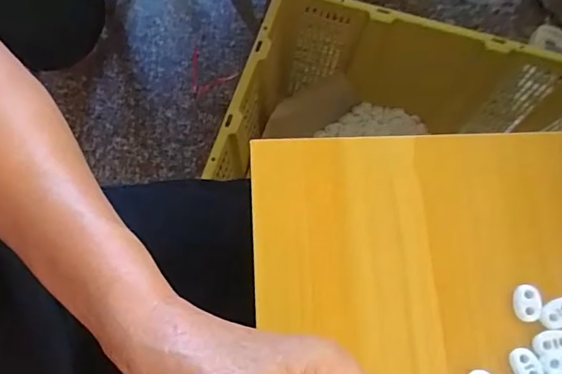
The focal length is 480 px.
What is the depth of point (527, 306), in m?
0.295
